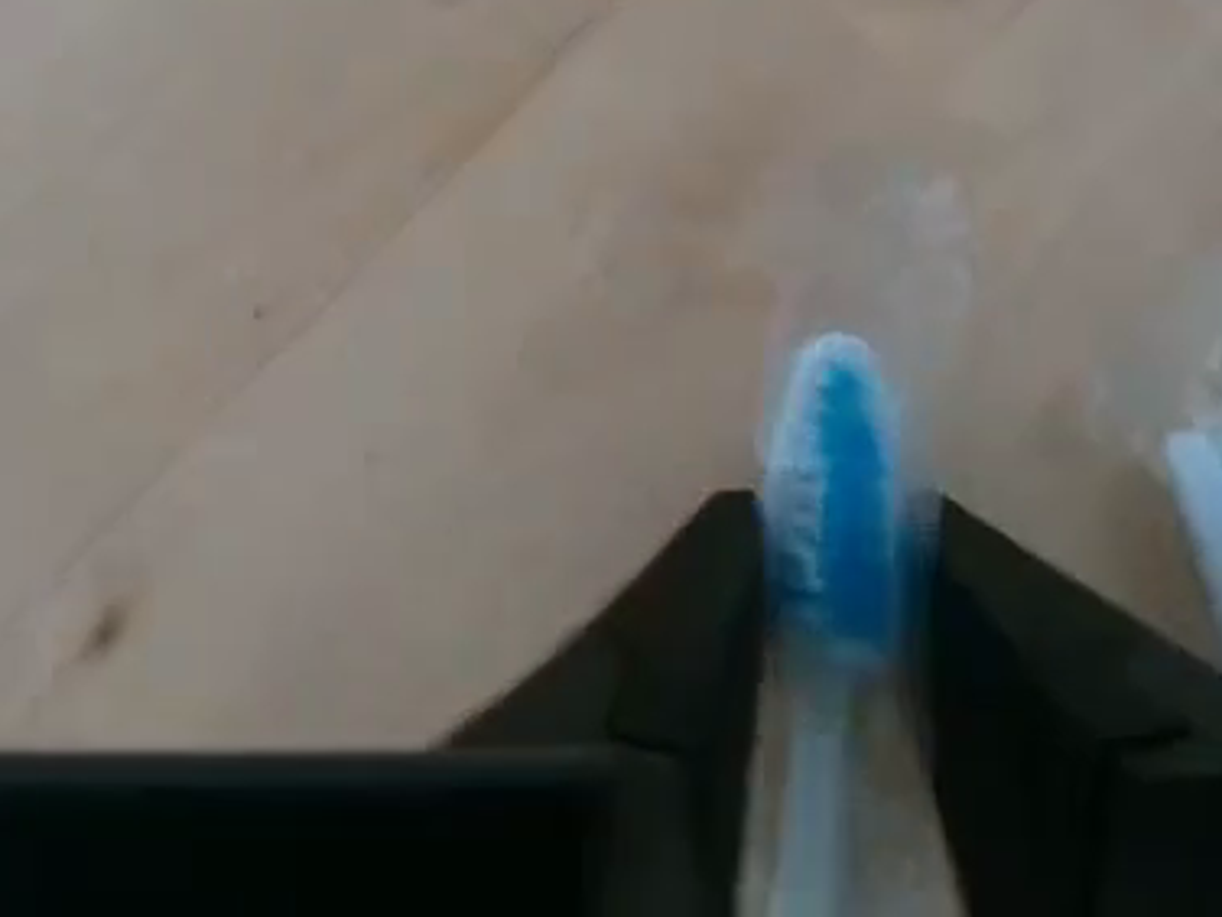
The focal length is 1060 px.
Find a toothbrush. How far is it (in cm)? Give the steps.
Location: (830, 460)
Edges: (784, 625), (901, 622)
Apparent span = √((901 − 784)² + (625 − 622)²) = 117 px
Real span ≈ 1.1 cm
Depth = focal length × real span ÷ apparent span = 1060 × 1.1 ÷ 117 = 10.0 cm
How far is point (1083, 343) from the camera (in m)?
0.109
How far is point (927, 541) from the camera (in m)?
0.094
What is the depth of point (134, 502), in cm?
10.4
